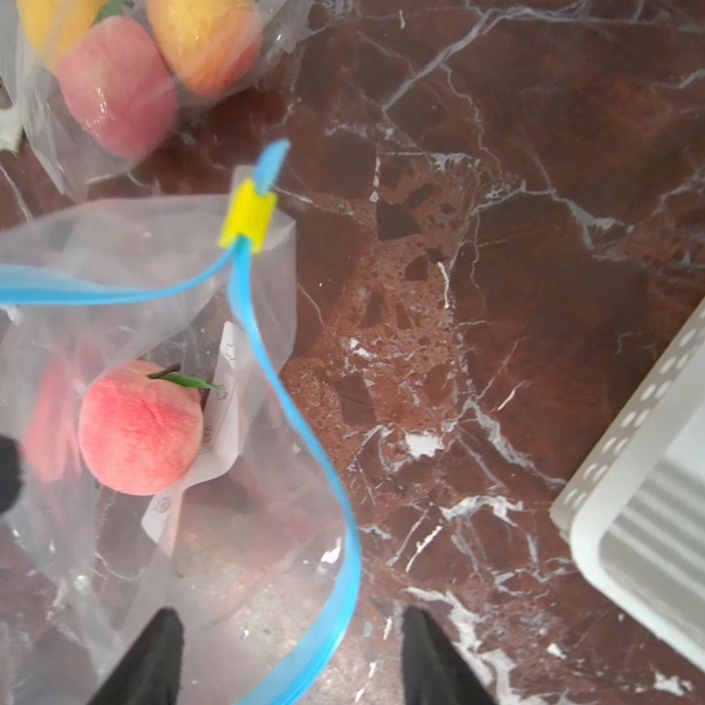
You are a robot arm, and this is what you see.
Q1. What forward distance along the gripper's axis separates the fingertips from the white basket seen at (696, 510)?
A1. 10.7 cm

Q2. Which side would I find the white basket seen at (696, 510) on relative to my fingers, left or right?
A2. Right

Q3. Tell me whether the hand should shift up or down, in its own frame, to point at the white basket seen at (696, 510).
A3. Down

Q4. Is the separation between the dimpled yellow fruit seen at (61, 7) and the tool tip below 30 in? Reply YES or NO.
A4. YES

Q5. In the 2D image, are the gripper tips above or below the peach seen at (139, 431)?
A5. Below

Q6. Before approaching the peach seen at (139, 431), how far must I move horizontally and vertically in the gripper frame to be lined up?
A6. 8.3 cm left and 4.5 cm down

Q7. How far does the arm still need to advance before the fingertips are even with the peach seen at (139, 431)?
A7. 13.9 cm

